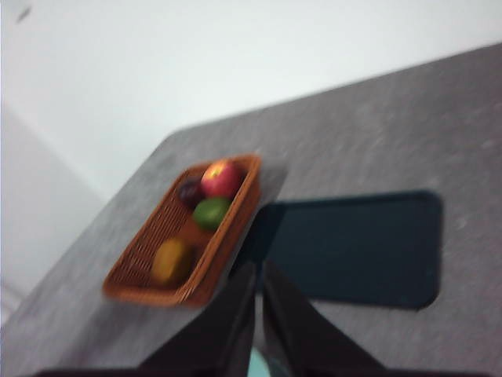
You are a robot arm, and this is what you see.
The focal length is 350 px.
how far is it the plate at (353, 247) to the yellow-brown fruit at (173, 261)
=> 10.0in.
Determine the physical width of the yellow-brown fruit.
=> 2.2in.
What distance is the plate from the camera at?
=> 17.3in.
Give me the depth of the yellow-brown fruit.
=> 20.3in.
